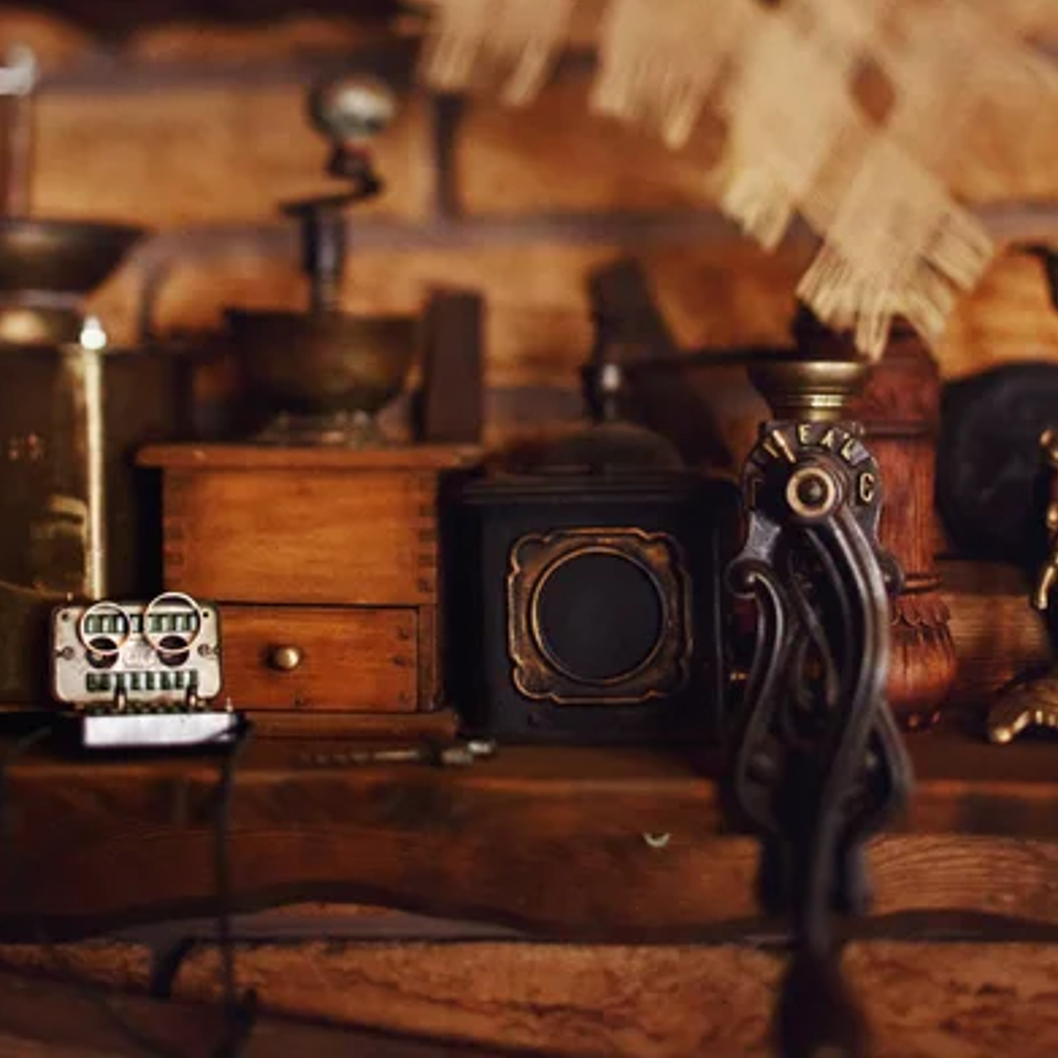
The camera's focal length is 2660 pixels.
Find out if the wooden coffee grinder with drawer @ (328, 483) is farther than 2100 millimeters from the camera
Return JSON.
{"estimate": false}

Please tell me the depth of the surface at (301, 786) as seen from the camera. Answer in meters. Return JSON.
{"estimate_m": 0.878}

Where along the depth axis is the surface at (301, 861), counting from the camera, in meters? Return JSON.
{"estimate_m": 0.913}

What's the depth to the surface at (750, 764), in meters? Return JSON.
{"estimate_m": 0.871}

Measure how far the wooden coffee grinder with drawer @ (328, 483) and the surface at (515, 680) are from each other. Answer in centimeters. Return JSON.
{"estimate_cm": 9.6}

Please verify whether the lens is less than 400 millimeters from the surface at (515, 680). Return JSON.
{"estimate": false}

